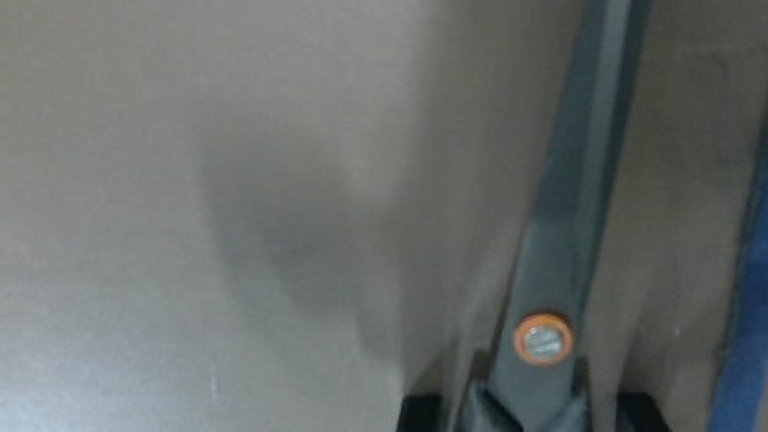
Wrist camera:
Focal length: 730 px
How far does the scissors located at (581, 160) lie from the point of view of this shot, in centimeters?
Approximately 12.3 cm

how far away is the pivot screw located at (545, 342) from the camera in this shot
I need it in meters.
Approximately 0.135 m

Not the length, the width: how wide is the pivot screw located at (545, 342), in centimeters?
Approximately 1.0 cm

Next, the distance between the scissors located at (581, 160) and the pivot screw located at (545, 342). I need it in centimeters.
Approximately 3.6 cm

